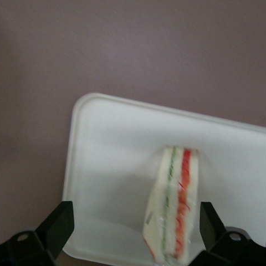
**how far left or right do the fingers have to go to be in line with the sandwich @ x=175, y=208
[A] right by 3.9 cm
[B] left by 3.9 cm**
A

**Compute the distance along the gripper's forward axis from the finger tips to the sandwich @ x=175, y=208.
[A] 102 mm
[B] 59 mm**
A

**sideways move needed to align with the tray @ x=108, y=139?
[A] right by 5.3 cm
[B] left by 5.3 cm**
B

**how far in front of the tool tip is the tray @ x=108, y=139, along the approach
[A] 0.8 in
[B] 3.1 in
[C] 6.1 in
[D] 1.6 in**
C

